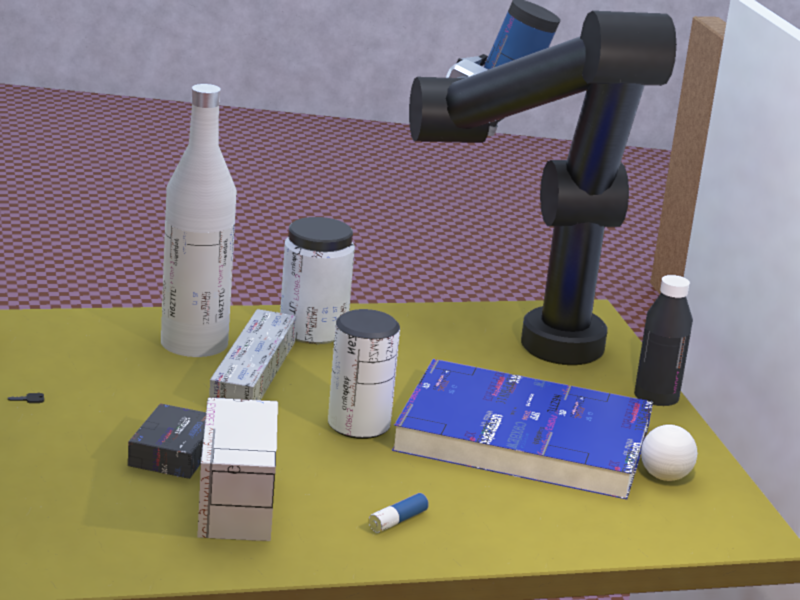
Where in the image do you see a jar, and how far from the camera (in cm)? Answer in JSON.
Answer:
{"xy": [317, 276], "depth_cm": 198.8}

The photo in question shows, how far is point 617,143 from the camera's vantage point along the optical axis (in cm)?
191.5

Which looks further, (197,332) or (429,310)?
(429,310)

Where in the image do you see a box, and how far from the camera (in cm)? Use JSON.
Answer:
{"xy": [169, 441], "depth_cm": 173.4}

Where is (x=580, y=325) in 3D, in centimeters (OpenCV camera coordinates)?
(20.9, 2.9, 204.0)

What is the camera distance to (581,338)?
202.7 cm

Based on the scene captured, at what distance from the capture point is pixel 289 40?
5145mm

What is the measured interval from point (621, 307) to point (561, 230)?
2.165 metres

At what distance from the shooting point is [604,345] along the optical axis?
205.9 centimetres

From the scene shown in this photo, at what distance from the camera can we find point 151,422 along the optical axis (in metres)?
1.766

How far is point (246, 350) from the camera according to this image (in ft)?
6.297

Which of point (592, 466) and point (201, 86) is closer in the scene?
point (592, 466)

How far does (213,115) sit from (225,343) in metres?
0.269

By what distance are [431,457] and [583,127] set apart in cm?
40.1

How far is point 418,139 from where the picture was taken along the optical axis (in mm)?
2051

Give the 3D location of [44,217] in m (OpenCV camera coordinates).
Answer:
(-0.870, -0.202, 4.323)

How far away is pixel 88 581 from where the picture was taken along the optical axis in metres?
1.552

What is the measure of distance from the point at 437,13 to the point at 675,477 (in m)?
3.456

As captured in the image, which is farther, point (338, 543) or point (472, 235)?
point (472, 235)
